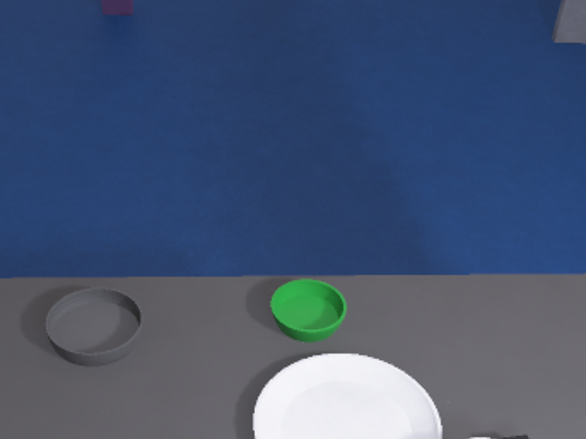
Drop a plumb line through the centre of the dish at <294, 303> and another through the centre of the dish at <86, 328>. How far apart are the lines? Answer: 20.8 centimetres
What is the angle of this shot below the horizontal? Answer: 39 degrees
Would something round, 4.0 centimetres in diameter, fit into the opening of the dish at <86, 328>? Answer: yes
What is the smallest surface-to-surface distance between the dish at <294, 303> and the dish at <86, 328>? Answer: 12.5 centimetres
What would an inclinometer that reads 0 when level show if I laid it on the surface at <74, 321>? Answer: 0 degrees
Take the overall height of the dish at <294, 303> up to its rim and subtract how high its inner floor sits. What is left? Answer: 1.6 centimetres
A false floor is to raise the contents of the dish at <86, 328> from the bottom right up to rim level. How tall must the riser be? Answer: 1.7 centimetres
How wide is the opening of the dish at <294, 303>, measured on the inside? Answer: 7.0 centimetres
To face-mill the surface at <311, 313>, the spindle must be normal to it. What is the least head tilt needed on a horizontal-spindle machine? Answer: 90 degrees
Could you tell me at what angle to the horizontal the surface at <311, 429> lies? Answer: 0 degrees
